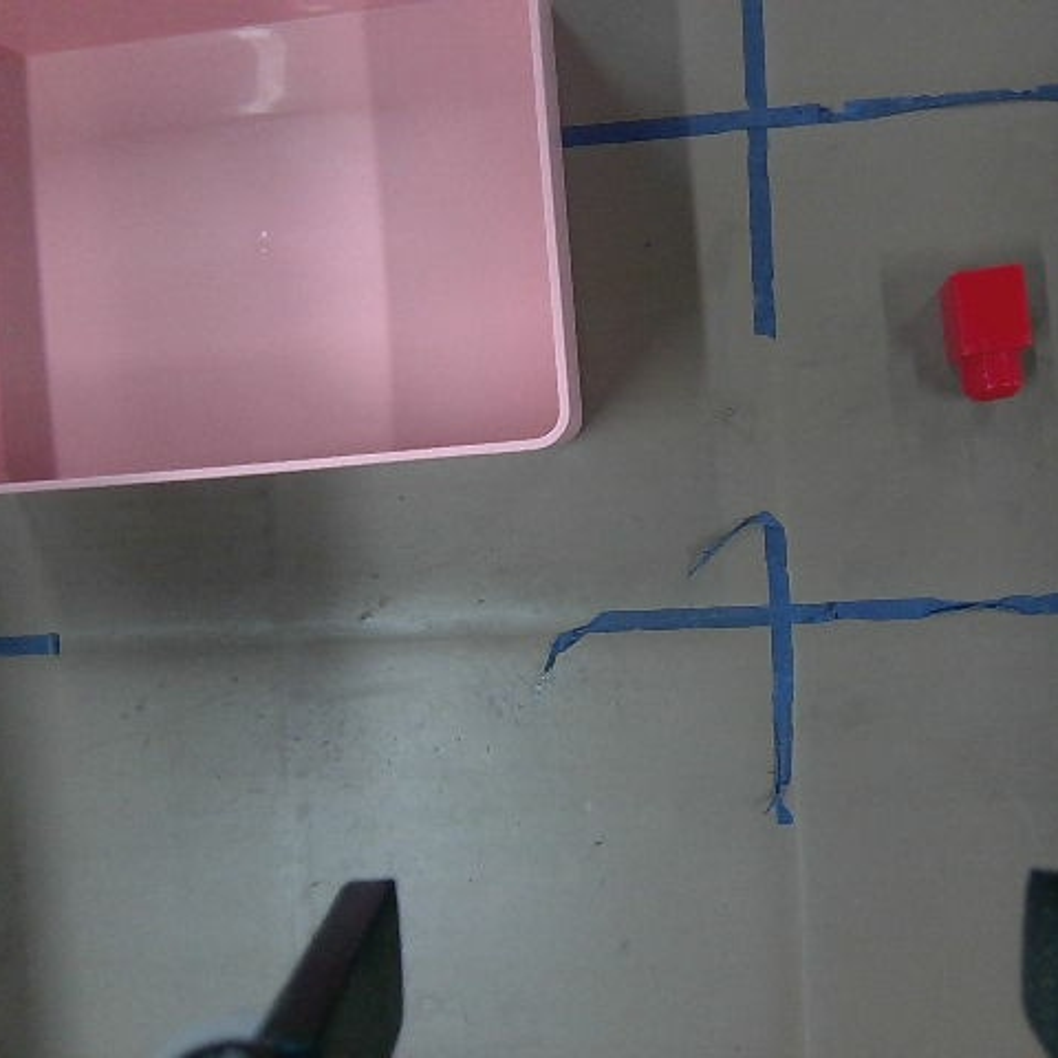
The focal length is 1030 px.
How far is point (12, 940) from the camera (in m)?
0.54
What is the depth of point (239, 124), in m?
0.52
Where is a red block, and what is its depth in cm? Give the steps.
Pixel: (986, 298)
Endpoints: (979, 269), (999, 397)
Span in the image = √((999 - 979)² + (397 - 269)²) = 130 px
Actual span ≈ 5.7 cm
Depth = focal length · actual span / span in the image = 1030 · 5.7 / 130 = 45.2 cm
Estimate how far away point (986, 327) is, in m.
0.45
